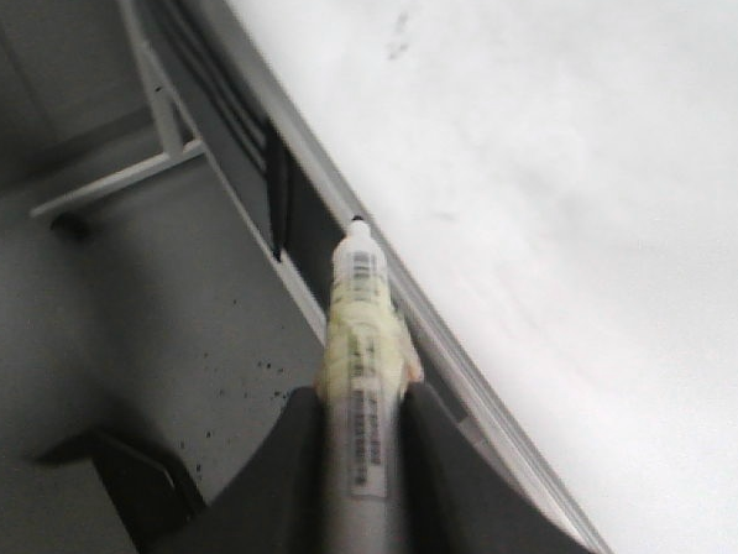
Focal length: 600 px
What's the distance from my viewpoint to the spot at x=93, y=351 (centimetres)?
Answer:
115 cm from the camera.
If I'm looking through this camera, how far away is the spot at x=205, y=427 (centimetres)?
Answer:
About 111 cm.
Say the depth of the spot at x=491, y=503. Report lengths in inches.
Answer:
It's roughly 3 in from the lens.
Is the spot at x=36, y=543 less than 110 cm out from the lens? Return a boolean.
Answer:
True
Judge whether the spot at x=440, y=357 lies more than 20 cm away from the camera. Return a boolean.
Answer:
True
